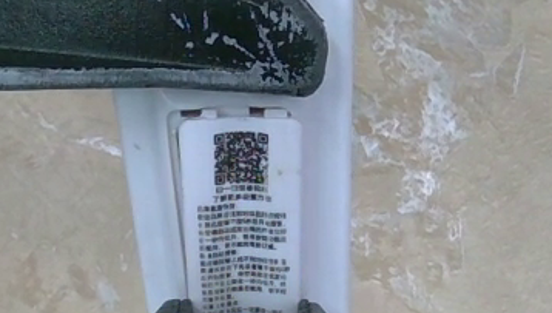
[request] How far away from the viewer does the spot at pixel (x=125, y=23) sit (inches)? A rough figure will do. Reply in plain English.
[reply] I'd estimate 4 in.
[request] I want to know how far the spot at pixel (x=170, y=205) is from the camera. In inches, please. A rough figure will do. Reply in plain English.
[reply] Its depth is about 5 in.
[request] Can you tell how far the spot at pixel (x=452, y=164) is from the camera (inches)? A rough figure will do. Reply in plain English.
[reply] Depth: 12 in.
